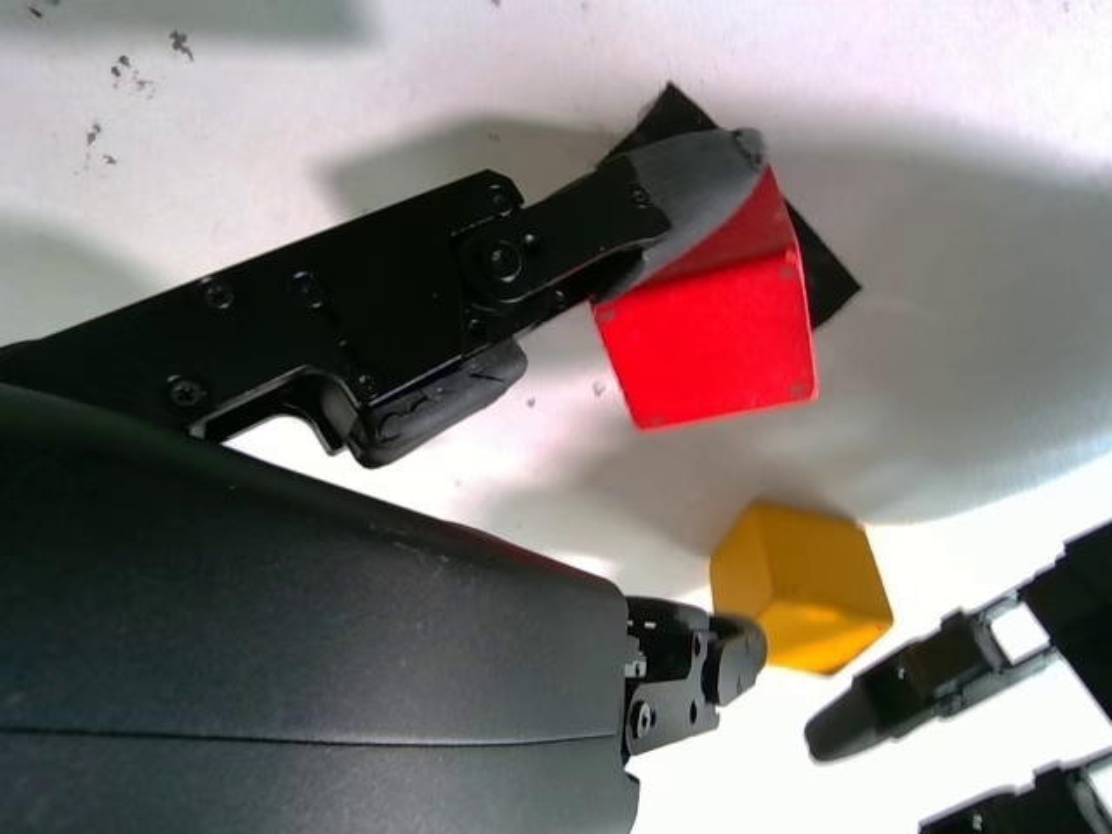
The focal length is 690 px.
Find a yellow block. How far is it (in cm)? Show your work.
Position in the image: (793, 569)
Endpoints: (738, 521), (867, 646)
Size in the image = √((867 - 738)² + (646 - 521)²) = 180 px
Real size ≈ 6.5 cm
Distance from the camera = focal length · real size / size in the image = 690 · 6.5 / 180 = 24.9 cm
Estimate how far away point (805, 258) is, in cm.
19.5
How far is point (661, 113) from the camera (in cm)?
17.2
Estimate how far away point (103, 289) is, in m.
0.217
